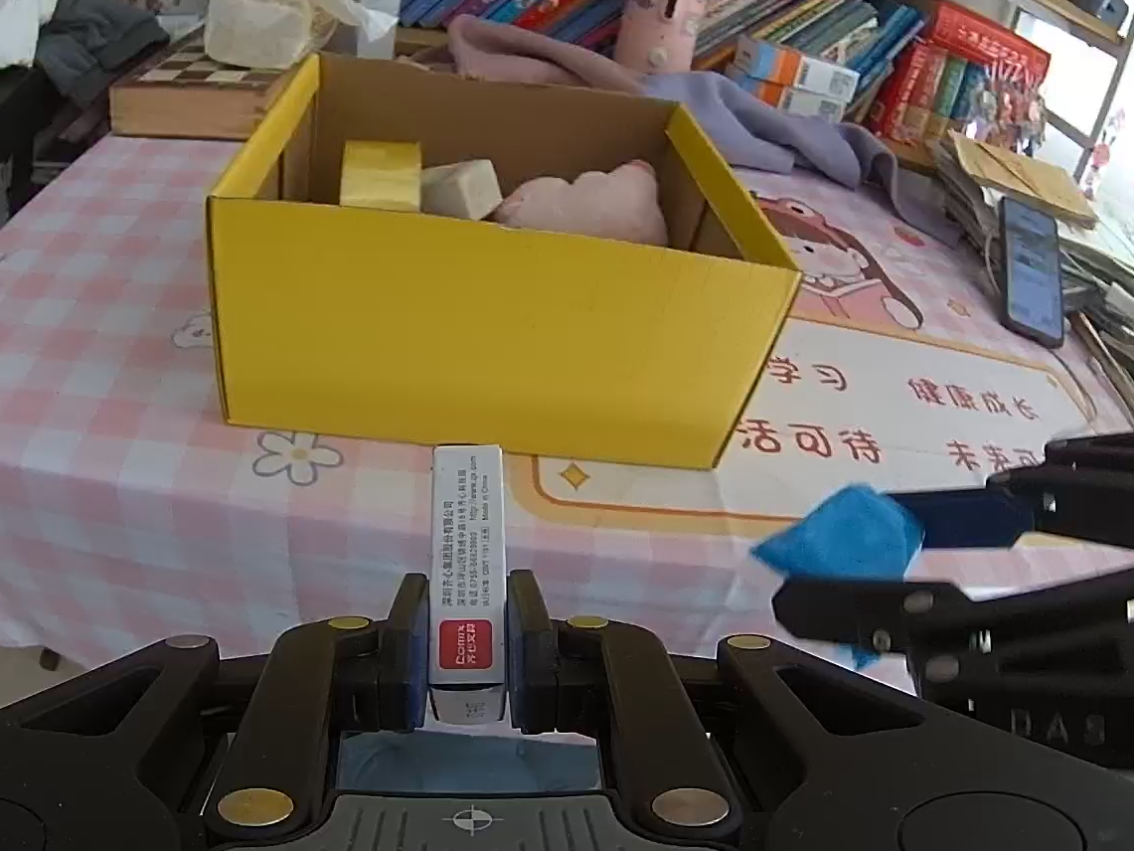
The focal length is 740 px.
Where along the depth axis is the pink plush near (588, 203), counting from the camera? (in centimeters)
about 42 cm
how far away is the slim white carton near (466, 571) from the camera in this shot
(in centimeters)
about 13 cm
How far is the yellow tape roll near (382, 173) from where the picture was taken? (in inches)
about 15 in
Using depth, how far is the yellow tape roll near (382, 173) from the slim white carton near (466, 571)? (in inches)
about 12 in
